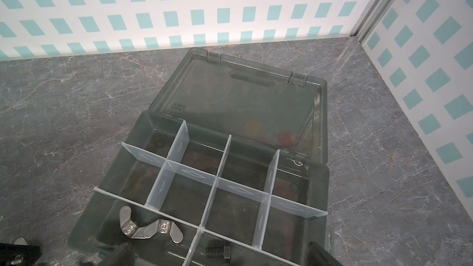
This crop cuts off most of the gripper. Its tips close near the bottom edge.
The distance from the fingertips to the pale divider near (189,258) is 0.142 meters.
